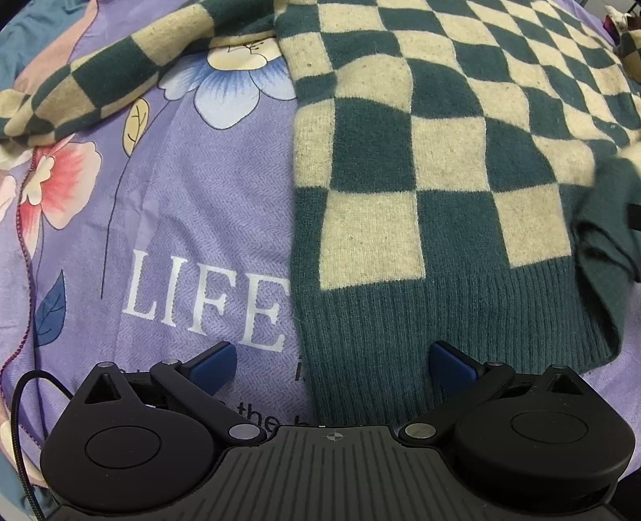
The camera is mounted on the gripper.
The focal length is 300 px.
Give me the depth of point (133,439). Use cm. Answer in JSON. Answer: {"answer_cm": 4.8}
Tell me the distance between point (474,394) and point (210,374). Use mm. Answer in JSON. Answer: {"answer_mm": 96}
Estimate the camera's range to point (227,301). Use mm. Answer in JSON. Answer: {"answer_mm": 144}
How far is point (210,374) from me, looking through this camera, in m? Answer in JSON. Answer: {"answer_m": 0.108}
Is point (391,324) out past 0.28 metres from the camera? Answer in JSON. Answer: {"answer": false}
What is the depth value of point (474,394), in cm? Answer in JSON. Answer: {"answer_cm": 7.5}
